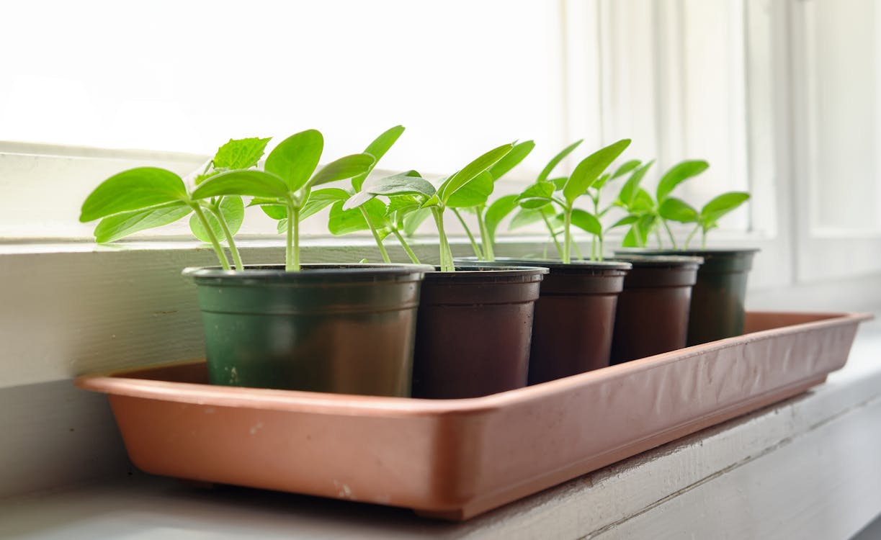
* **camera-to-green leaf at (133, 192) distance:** 23.4 inches
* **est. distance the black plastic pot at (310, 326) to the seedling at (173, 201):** 3.6 inches
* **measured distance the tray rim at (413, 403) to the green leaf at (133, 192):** 6.4 inches
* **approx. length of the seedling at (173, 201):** 3.6 inches
